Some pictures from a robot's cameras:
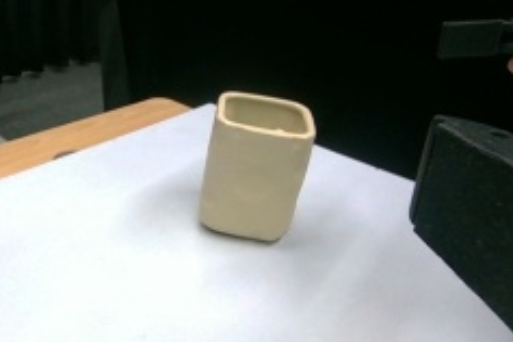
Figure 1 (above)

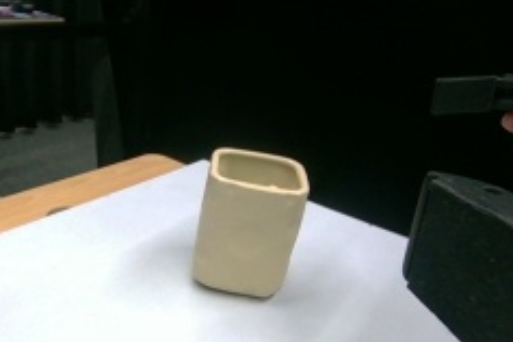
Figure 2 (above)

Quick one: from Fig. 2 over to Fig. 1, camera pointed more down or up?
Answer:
Down.
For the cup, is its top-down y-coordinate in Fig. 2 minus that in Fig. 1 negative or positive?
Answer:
Positive.
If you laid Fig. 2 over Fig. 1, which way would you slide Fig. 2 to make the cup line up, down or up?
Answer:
Up.
